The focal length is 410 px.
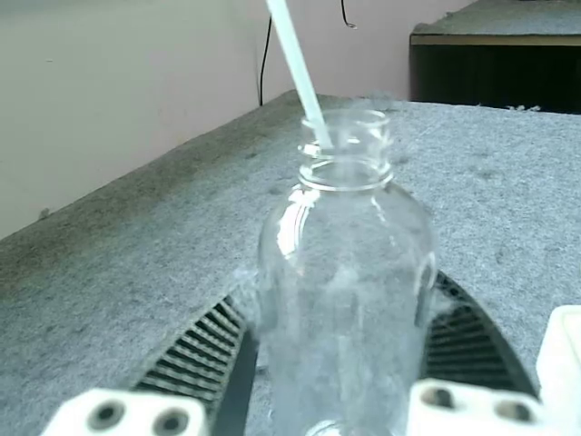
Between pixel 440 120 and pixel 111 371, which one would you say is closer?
pixel 111 371

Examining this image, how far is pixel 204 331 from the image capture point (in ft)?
0.34

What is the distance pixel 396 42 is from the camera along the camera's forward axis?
104.9cm

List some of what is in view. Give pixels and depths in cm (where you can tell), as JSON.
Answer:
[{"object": "dark cabinet", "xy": [495, 54], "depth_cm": 120.6}, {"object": "clear open-necked bottle", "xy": [344, 263]}]

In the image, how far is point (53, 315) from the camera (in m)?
0.32

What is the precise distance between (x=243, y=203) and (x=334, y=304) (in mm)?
328

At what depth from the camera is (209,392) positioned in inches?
3.42

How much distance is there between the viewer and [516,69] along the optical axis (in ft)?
4.00

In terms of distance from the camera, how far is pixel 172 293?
1.074 feet

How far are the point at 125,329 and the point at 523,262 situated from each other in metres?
0.30

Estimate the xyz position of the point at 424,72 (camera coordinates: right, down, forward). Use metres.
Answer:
(0.400, -0.431, 1.226)

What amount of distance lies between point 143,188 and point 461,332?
45.3 centimetres

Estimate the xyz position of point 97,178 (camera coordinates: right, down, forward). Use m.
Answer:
(-0.238, -0.048, 0.508)

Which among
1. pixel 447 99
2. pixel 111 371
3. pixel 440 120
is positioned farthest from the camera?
pixel 447 99

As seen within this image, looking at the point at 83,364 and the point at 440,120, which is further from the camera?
the point at 440,120

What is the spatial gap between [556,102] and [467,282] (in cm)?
120.6

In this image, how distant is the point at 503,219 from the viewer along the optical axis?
1.155 feet

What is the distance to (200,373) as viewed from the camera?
9.2cm
